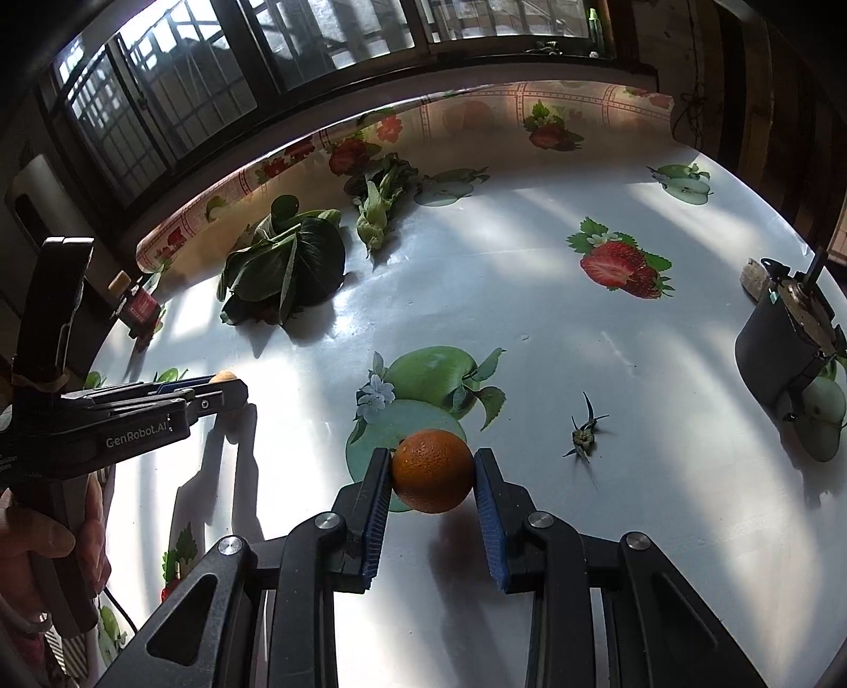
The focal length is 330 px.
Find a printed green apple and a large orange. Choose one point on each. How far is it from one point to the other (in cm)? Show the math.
Printed green apple: pixel (427, 373), depth ≈ 17.5 cm
Large orange: pixel (433, 471), depth ≈ 10.6 cm
Offset across the image ≈ 3.3 cm
Depth offset = 17.5 - 10.6 = 6.9 cm
Total distance = √(offset across the image² + depth offset²) = √(3.3² + 6.9²) = 7.6 cm
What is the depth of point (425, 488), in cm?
10.6
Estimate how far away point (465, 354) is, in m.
0.176
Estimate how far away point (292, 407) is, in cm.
18.5
